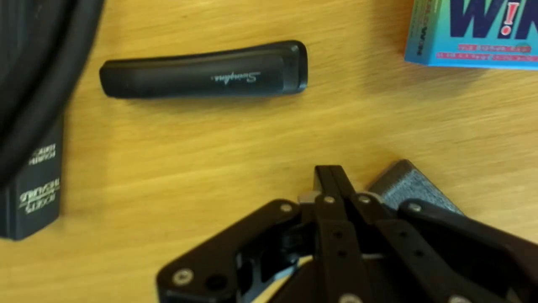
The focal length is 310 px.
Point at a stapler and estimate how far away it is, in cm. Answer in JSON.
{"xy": [193, 75], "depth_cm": 22.9}
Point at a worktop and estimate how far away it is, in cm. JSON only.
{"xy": [189, 168], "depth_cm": 30.7}
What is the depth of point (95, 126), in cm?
29.1
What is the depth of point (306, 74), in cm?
25.7
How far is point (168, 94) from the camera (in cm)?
23.7
